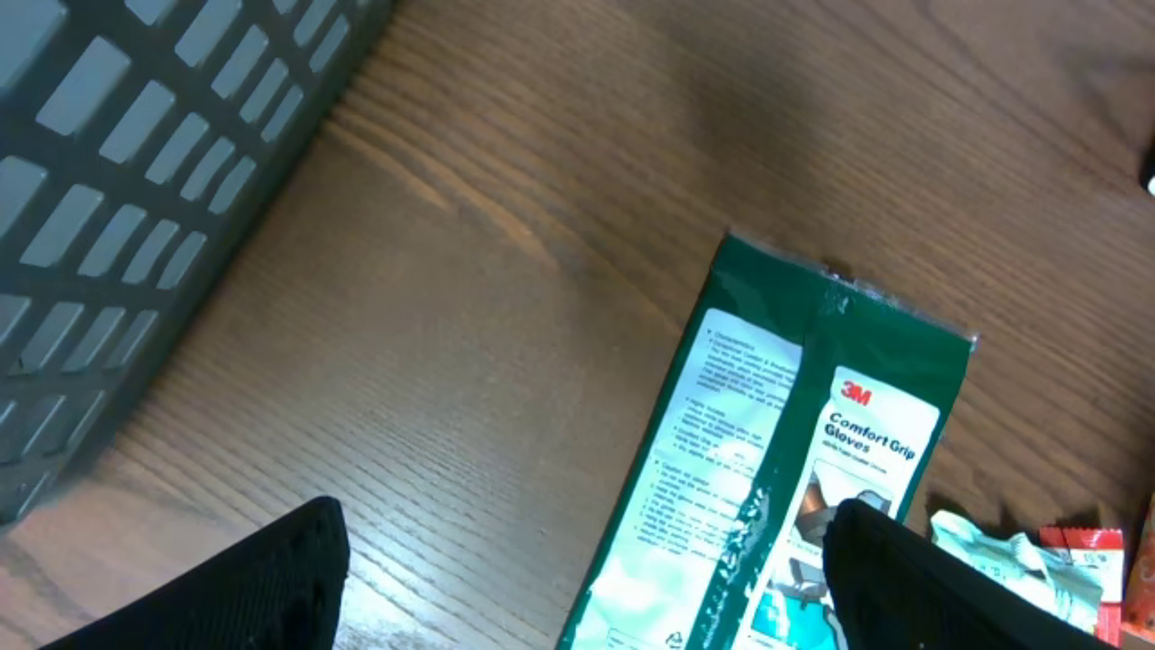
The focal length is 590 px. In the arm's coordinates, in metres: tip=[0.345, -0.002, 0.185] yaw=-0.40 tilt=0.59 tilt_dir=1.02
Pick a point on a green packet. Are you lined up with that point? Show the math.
Green packet: pixel (807, 396)
Going straight down, the gripper lands at: (541, 443)
Offset right in the image: about 0.129 m
Offset up in the image: about 0.024 m
Image right, in the arm's axes = (cos(yaw), sin(yaw)) = (cos(-0.40), sin(-0.40)) = (0.921, -0.389)
Image up, in the arm's axes = (-sin(yaw), cos(yaw)) = (0.389, 0.921)
Move = offset right * image right + offset up * image up = 0.129 * (0.921, -0.389) + 0.024 * (0.389, 0.921) = (0.128, -0.028) m
Target = tip + move = (0.345, -0.002) + (0.128, -0.028) = (0.473, -0.030) m
Length of the move = sqrt(0.128^2 + (-0.028)^2) = 0.131 m
Lined up (within 0.02 m)? 0.131 >= 0.02, so no
